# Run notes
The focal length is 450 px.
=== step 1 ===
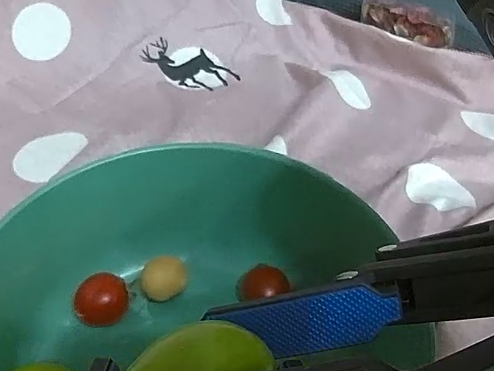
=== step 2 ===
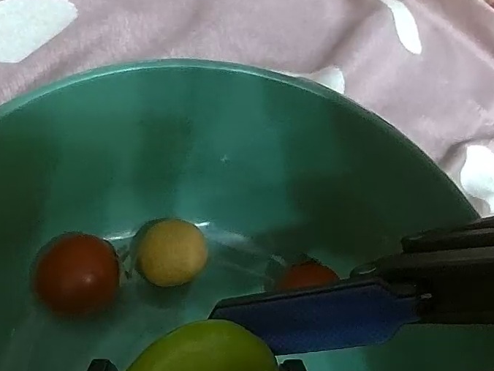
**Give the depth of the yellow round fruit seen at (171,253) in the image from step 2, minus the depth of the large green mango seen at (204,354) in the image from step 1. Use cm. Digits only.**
6.6

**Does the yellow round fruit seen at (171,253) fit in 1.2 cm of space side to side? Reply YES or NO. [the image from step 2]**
NO

